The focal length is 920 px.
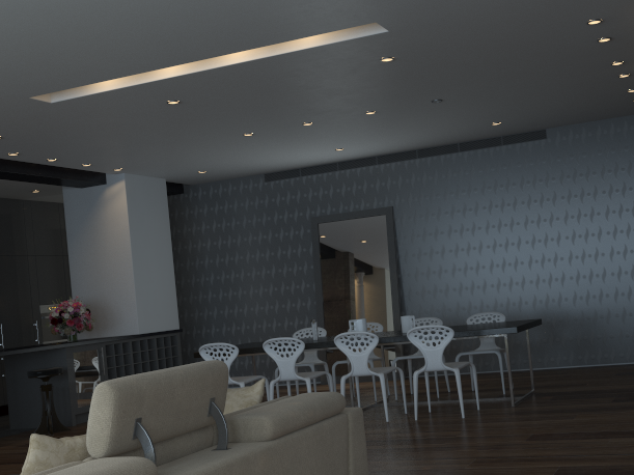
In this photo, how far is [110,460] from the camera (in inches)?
117

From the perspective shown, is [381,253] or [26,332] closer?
[381,253]

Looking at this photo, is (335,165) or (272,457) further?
(335,165)

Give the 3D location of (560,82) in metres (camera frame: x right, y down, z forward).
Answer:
(2.34, -1.49, 8.81)

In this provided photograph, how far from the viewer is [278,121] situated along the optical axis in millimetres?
9466

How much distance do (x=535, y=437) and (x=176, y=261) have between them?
8.03 m

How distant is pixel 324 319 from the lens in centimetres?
1250

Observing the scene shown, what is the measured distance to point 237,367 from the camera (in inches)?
519

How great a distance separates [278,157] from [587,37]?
5.23m

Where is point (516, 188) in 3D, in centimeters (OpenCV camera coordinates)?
(253, -62, 1160)

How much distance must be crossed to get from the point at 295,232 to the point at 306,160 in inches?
46.1

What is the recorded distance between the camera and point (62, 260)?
14015 mm

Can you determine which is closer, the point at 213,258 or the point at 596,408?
the point at 596,408

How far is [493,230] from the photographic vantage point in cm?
1171

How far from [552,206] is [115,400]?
358 inches

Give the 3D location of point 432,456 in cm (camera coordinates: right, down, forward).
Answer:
(79, 150, 623)

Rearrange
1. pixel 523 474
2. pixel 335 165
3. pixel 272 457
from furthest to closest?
1. pixel 335 165
2. pixel 523 474
3. pixel 272 457

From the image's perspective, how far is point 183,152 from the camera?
1078 cm

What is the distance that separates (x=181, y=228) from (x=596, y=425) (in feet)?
26.6

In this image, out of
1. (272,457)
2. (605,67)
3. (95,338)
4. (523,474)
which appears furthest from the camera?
(95,338)

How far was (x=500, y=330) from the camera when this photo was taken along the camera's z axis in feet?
27.1

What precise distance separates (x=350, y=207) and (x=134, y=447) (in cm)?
941

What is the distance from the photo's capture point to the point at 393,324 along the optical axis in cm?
1205
